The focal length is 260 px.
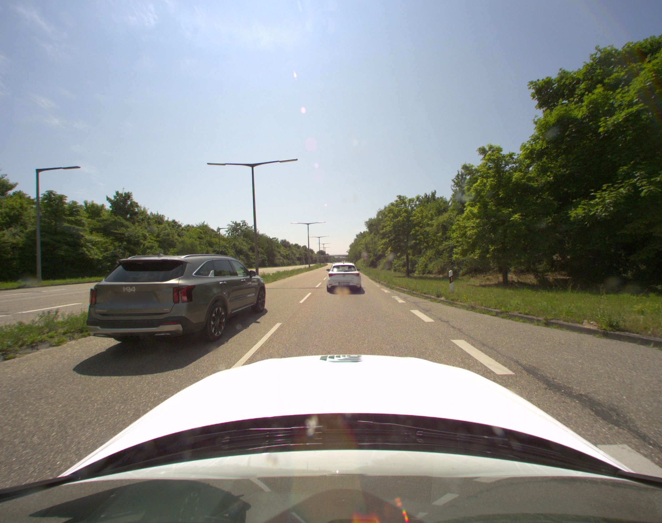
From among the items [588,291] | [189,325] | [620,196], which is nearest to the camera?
[189,325]

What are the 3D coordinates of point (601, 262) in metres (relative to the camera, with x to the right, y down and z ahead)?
(13.60, 0.02, 12.52)

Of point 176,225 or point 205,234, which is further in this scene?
point 205,234

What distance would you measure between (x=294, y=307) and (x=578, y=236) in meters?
13.6

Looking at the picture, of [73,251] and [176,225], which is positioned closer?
[73,251]

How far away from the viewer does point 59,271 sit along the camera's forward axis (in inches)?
984

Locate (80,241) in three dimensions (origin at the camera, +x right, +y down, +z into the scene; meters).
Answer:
(-23.92, -1.91, 25.02)

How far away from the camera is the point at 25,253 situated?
74.2 feet

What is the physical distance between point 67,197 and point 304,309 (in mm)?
30310

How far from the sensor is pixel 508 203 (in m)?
14.1

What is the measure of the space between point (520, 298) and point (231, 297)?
8.55m

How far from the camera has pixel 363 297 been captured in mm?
10780

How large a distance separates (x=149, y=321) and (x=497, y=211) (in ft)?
48.5

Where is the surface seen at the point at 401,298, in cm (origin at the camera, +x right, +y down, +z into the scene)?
(287, 146, 1028)

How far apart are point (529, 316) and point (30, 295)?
22.8 metres

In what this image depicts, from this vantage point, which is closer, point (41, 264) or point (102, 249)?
point (41, 264)

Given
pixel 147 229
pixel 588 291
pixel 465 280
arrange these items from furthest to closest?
pixel 147 229 → pixel 465 280 → pixel 588 291

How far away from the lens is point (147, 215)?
134 ft

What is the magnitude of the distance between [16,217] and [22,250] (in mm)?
4717

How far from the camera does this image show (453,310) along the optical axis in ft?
24.7

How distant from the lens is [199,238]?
54.1 m

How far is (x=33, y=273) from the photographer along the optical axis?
2323 cm

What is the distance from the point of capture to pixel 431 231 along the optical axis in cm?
2451
